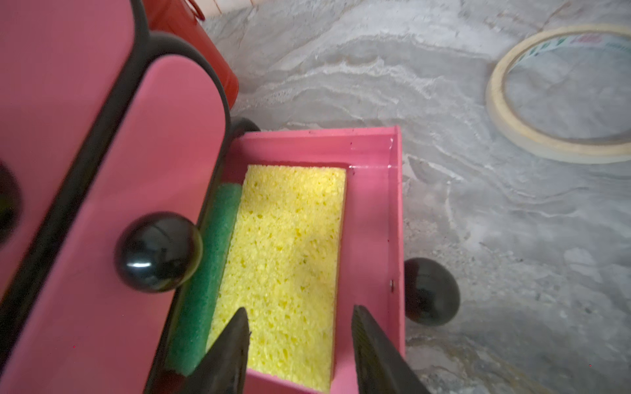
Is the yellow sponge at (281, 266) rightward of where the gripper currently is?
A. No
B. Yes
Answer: A. No
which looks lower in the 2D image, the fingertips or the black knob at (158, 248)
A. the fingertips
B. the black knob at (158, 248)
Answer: A. the fingertips
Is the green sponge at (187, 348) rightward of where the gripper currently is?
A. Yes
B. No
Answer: B. No
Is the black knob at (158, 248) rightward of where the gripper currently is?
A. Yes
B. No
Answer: B. No
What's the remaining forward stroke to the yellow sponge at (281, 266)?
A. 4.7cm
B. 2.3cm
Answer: A. 4.7cm
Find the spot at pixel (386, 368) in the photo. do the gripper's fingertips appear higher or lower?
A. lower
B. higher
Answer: B. higher
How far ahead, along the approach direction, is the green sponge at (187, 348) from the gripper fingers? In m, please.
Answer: 0.018m.
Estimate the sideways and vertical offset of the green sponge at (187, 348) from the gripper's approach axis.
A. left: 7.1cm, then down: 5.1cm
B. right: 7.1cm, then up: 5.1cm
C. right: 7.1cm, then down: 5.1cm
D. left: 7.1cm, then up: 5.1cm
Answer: A. left: 7.1cm, then down: 5.1cm
